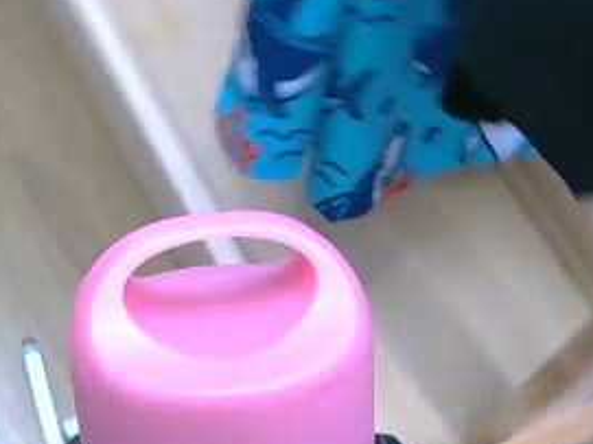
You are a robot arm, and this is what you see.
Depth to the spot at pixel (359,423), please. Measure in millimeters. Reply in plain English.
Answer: From the viewpoint of this photo, the spot at pixel (359,423) is 114 mm away.
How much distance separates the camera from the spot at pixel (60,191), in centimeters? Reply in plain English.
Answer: The depth of the spot at pixel (60,191) is 52.3 cm.
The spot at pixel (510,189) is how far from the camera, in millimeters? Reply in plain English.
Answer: Along the camera's viewing axis, the spot at pixel (510,189) is 577 mm out.
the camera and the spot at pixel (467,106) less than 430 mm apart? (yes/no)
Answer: Yes.
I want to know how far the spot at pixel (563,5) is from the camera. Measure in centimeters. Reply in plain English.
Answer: The spot at pixel (563,5) appears at a camera distance of 22.0 cm.
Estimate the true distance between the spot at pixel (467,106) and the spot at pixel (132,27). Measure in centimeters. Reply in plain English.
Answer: The spot at pixel (467,106) and the spot at pixel (132,27) sit about 36.8 cm from each other.
